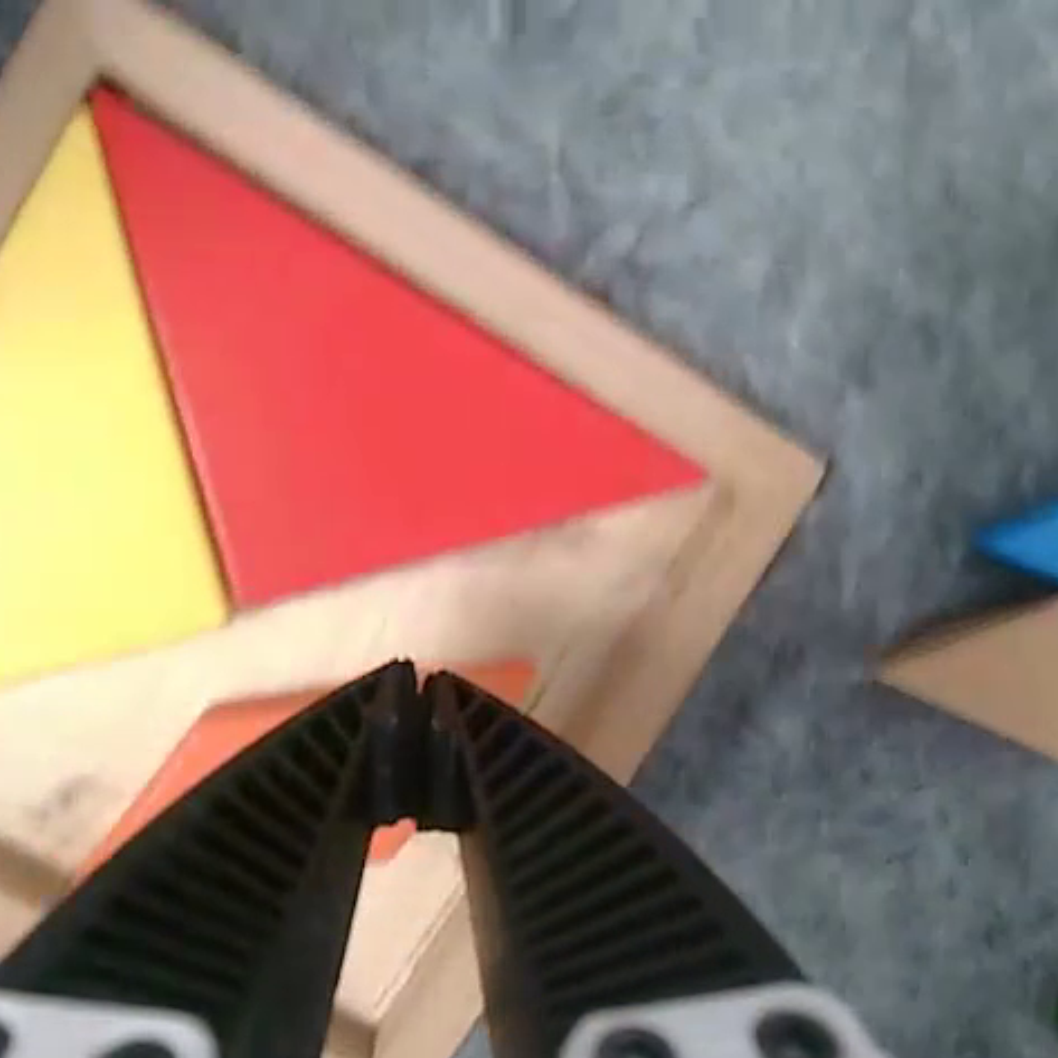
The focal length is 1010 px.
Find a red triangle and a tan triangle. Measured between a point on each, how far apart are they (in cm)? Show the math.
Red triangle: at (367, 435), depth ≈ 14.4 cm
Tan triangle: at (1014, 672), depth ≈ 15.7 cm
Offset across the image ≈ 10.5 cm
Depth offset = 15.7 - 14.4 = 1.3 cm
Total distance = √(offset across the image² + depth offset²) = √(10.5² + 1.3²) = 10.6 cm
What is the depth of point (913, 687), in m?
0.158
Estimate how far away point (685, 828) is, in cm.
16.5
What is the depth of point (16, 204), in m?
0.136
